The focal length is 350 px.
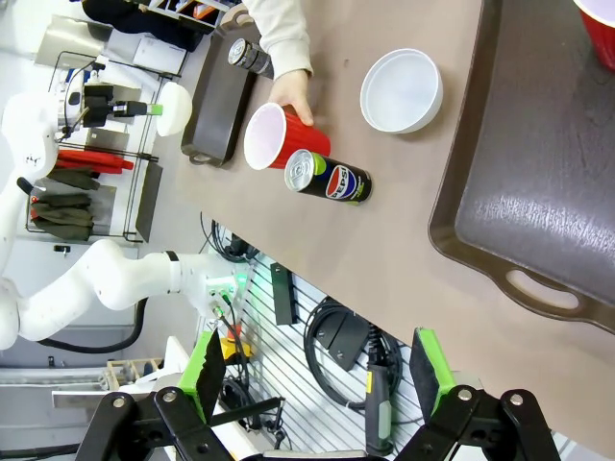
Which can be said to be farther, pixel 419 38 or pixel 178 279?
pixel 178 279

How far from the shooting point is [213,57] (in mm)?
834

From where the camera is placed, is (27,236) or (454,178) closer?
(454,178)

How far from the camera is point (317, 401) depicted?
2.368ft

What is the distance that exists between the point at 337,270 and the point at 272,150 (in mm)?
195

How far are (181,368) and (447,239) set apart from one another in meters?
1.03

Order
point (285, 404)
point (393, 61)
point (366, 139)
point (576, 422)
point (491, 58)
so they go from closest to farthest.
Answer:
1. point (576, 422)
2. point (491, 58)
3. point (393, 61)
4. point (366, 139)
5. point (285, 404)

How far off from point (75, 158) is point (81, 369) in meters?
2.78

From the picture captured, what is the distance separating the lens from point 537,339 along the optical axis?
299 millimetres

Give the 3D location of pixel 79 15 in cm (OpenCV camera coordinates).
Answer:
(-228.5, -218.1, 236.3)

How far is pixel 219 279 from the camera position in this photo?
916mm

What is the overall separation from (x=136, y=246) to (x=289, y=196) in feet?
13.47

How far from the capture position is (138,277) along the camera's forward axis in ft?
2.58

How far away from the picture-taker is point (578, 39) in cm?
25.7

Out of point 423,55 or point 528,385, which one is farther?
point 423,55

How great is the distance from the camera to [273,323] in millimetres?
841

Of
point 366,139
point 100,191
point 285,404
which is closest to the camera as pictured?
point 366,139

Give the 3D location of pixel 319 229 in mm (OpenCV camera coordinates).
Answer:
(11, -14, 540)

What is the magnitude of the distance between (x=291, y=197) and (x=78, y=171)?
141.39 inches

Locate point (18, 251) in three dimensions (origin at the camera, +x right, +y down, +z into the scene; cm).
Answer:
(-338.7, 15.2, 301.0)

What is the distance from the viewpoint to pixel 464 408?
8.3cm

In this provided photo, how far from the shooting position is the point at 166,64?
3.06 m

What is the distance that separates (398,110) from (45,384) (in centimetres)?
480.7
